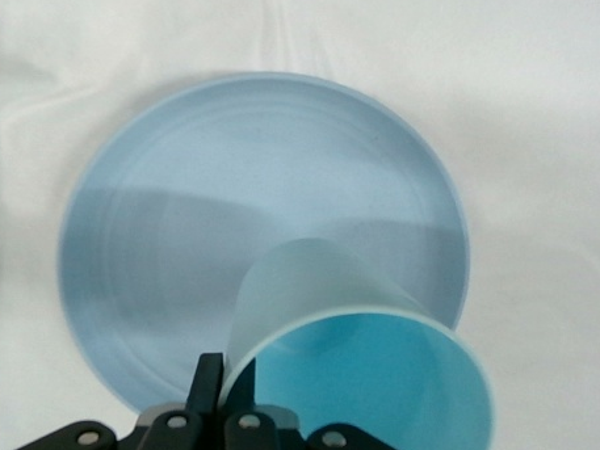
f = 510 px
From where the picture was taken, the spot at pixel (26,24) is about 21.5cm away.
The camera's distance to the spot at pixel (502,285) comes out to 28.5cm.
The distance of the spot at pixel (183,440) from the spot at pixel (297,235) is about 15.1cm.
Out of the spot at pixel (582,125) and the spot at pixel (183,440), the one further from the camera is the spot at pixel (582,125).
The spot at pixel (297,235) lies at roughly 25.6cm from the camera.
